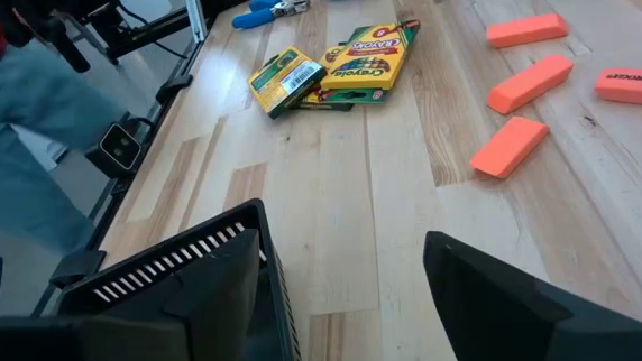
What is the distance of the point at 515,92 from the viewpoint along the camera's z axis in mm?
265

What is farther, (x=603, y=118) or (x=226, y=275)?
(x=603, y=118)

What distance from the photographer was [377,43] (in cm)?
36.9

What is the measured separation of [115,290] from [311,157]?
178 mm

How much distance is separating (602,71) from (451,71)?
0.104 m

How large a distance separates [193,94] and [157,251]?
30.1cm

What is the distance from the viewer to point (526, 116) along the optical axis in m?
0.258

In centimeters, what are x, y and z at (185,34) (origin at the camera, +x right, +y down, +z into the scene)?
(-25.1, -27.1, 66.4)

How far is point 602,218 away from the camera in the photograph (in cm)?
19.7

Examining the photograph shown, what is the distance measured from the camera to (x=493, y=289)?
72 millimetres

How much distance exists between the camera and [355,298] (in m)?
0.216

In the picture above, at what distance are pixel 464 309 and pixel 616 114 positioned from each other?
226 millimetres

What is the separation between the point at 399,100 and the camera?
31.9cm

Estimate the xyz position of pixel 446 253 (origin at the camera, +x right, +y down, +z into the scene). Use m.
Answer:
(0.031, 0.018, 0.090)

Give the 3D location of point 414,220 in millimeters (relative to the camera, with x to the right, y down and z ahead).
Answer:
(60, 26, 236)

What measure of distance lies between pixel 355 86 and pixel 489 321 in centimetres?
29.4

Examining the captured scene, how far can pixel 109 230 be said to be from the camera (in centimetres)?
34.9

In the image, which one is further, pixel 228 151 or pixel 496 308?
pixel 228 151

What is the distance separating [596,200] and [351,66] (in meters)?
0.231

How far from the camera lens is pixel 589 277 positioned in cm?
18.1

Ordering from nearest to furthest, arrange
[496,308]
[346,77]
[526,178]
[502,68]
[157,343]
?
[157,343]
[496,308]
[526,178]
[502,68]
[346,77]

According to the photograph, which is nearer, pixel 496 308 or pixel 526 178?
pixel 496 308

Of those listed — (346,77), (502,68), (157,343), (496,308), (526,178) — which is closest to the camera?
(157,343)
